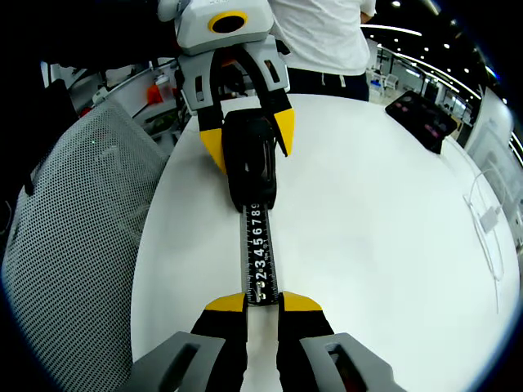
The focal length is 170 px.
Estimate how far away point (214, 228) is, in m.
0.161
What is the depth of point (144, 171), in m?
0.228
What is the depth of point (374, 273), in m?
0.123
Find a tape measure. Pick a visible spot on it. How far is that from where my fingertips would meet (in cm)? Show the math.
Where the fingertips would meet: pixel (268, 286), depth: about 12.5 cm
Tape measure: pixel (260, 269), depth: about 12.9 cm
Forward = object depth - fingertip depth = 12.9 - 12.5 = 0.4 cm
Right of the fingertips: about -0.6 cm
Down from the fingertips: about -1.3 cm
Total distance = sqrt(forward^2 + right^2 + down^2) = sqrt(0.4^2 + (-0.6)^2 + (-1.3)^2) = 1.5 cm
